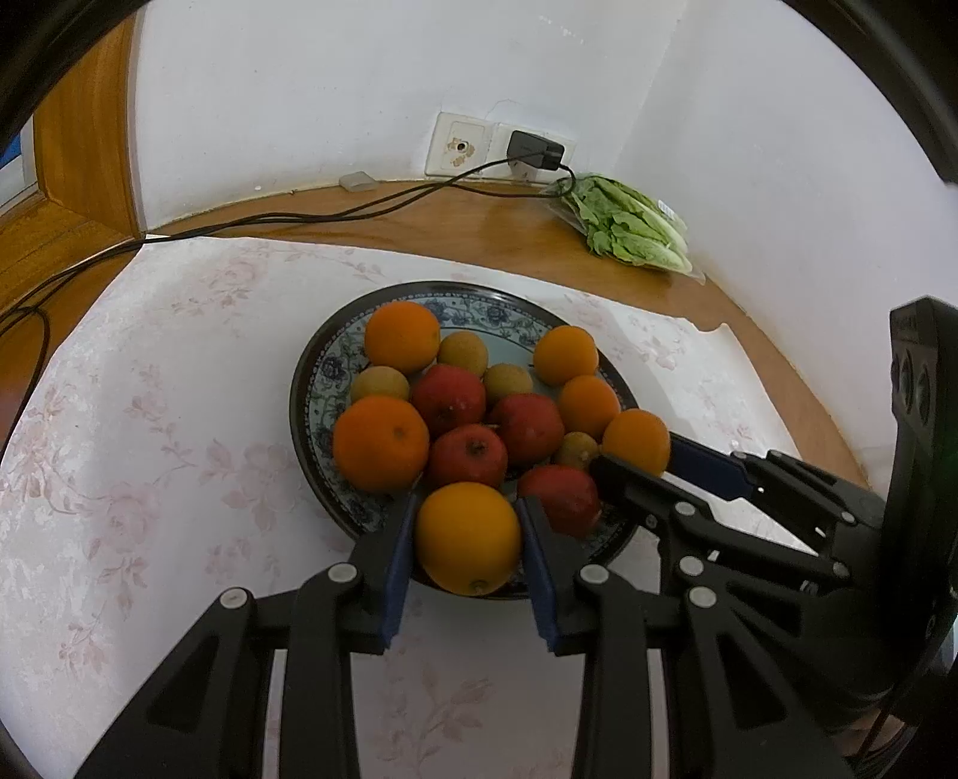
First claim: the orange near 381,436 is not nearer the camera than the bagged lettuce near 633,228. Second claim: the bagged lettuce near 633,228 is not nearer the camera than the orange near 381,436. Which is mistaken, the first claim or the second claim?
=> The first claim.
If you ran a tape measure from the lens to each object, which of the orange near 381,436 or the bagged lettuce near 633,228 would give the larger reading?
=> The bagged lettuce.
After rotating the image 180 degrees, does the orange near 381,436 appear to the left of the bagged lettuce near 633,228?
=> No.
